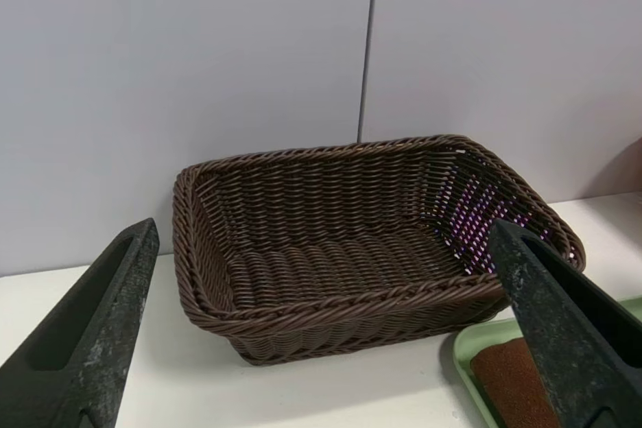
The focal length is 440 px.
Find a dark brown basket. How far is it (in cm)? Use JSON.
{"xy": [334, 261], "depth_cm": 44.8}
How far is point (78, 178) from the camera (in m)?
0.407
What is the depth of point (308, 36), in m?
0.362
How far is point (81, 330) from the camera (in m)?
0.082
